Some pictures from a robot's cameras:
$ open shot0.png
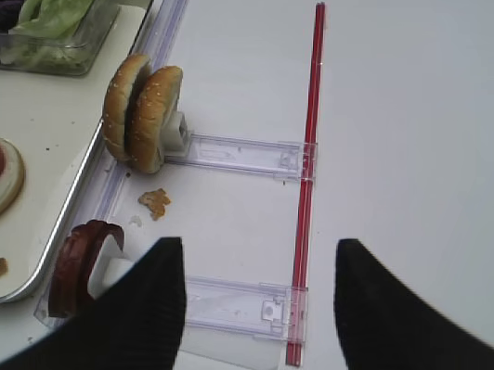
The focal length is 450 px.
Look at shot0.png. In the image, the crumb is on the left.
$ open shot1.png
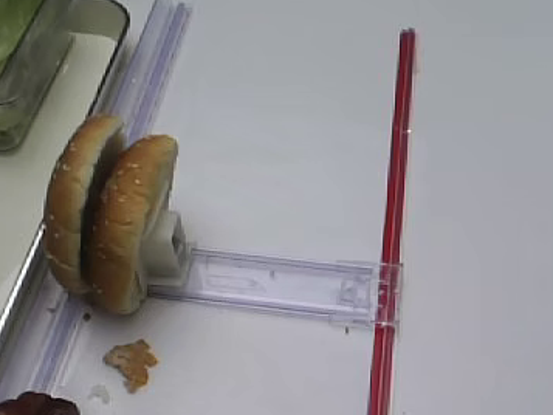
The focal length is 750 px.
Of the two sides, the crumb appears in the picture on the left.
